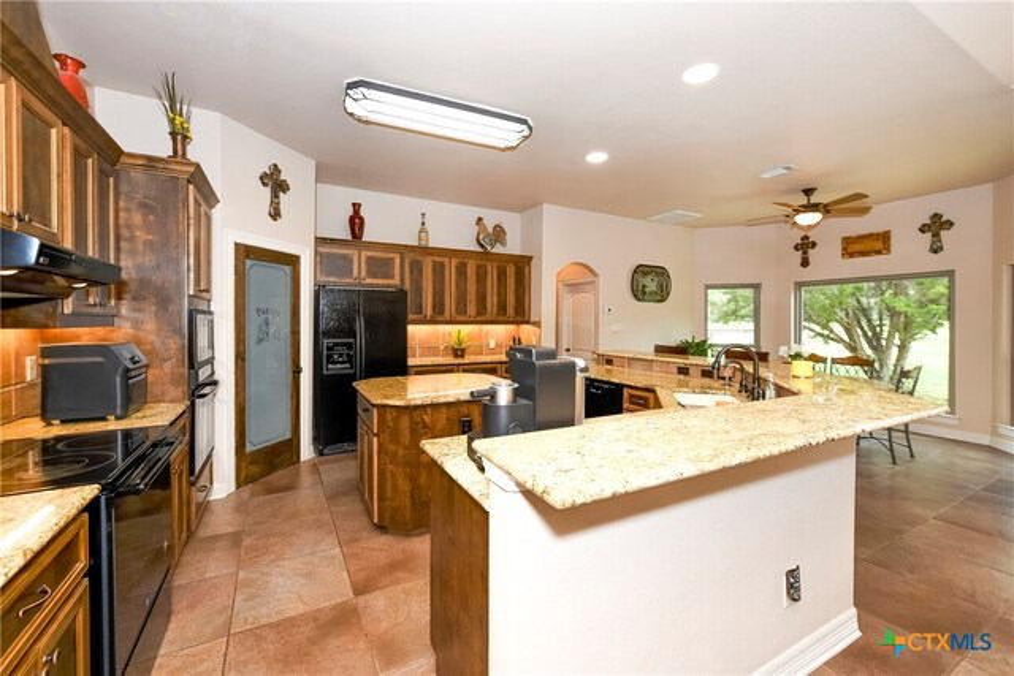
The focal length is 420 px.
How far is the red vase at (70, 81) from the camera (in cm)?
215.8
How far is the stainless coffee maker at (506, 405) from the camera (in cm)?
131.4
